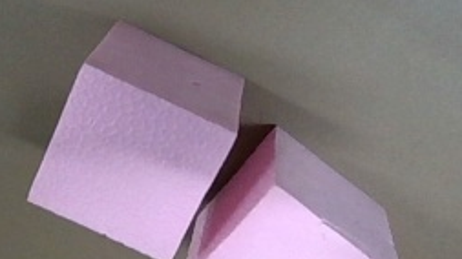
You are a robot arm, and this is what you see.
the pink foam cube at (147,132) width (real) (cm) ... 5.8
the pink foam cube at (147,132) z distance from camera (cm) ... 24.8
